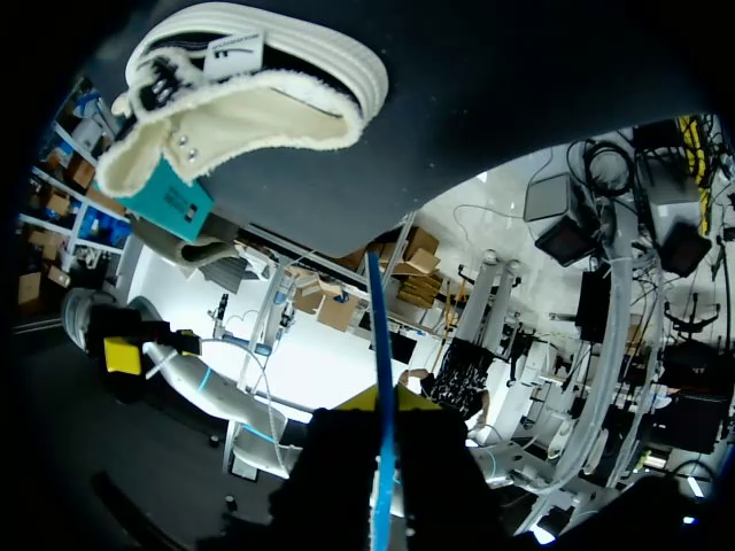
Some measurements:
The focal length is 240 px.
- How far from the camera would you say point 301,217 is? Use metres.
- 0.462 m
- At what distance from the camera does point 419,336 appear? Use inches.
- 139.8 in
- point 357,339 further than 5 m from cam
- no
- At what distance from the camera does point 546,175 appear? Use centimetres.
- 74.0 cm
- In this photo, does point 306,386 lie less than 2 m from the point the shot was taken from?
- no
